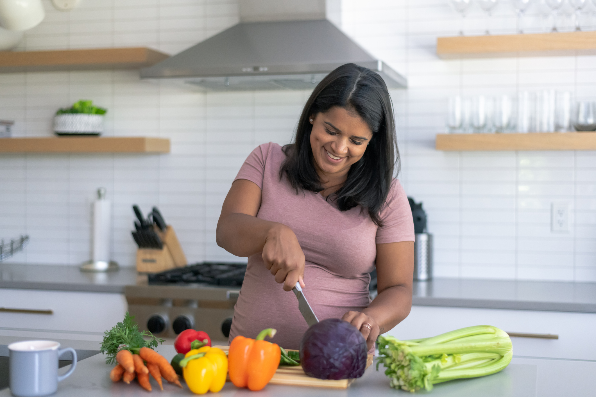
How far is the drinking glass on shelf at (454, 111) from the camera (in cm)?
253.1
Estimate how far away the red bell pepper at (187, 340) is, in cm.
117.8
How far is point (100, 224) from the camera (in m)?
2.955
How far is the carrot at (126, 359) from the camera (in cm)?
103.1
